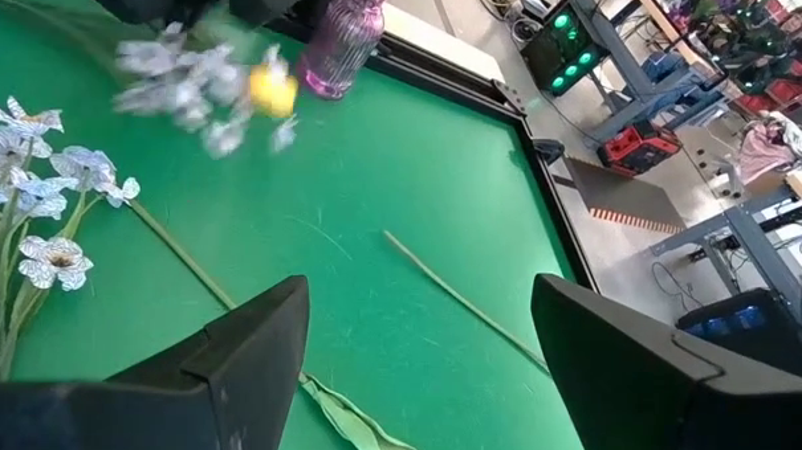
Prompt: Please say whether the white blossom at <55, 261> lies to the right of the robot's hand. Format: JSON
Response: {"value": false}

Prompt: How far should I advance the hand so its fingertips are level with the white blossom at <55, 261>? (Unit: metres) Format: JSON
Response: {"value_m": 0.116}

